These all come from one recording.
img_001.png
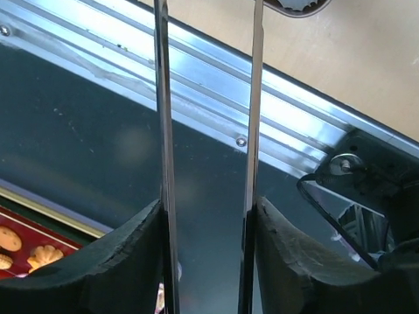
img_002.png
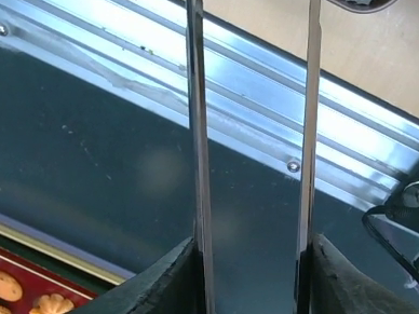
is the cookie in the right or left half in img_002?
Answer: left
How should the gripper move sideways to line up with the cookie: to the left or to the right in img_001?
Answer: left
